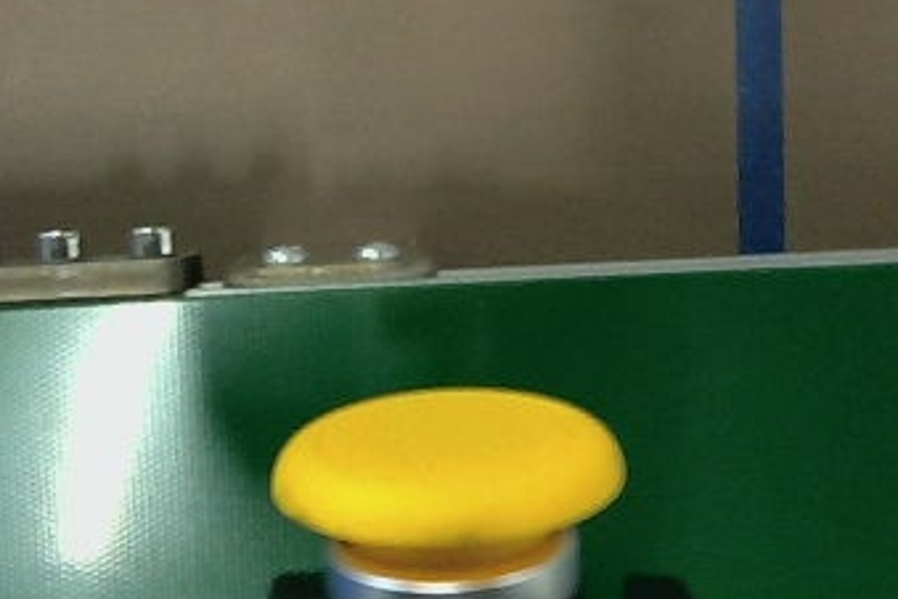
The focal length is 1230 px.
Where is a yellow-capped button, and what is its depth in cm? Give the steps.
Position in the image: (443, 481)
Edge pixels: (274, 482), (623, 482)
Span in the image = 623 - 274 = 349 px
Physical span ≈ 4.0 cm
Distance from the camera = focal length · physical span / span in the image = 1230 · 4.0 / 349 = 14.1 cm
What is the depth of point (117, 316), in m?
0.190
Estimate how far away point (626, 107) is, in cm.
26.1
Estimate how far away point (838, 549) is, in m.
0.195
